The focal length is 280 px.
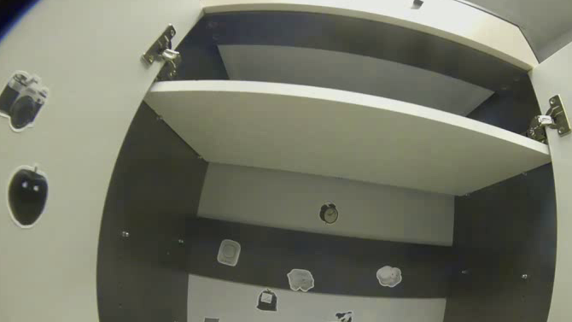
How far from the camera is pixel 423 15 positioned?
0.288 m

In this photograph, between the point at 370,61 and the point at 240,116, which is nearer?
the point at 240,116

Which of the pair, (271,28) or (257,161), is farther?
(257,161)

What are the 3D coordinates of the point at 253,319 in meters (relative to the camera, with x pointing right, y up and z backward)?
(-0.074, -0.308, -0.404)

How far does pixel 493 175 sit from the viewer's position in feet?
1.039

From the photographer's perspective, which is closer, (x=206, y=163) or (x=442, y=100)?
(x=442, y=100)

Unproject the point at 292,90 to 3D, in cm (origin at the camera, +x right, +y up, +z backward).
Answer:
(0.4, 7.9, -26.4)

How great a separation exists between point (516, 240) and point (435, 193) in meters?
0.226

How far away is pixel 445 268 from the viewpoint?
1.344 ft

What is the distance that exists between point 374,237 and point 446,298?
20.6 cm

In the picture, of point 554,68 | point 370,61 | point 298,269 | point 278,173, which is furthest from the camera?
point 278,173

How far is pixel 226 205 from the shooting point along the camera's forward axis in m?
0.490

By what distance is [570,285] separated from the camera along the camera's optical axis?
12.7 centimetres

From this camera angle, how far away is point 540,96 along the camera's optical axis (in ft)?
0.775

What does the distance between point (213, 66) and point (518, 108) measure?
472 millimetres

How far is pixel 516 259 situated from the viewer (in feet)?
0.787

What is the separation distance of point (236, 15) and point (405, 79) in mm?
286

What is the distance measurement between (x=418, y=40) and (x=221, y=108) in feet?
0.888

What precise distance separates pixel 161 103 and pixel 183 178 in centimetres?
16.6

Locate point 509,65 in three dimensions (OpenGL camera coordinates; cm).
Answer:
(30.0, 18.2, -27.5)

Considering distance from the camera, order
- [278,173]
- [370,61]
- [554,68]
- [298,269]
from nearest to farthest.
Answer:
[554,68], [370,61], [298,269], [278,173]

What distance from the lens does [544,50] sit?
0.260 metres

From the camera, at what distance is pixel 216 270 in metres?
0.443
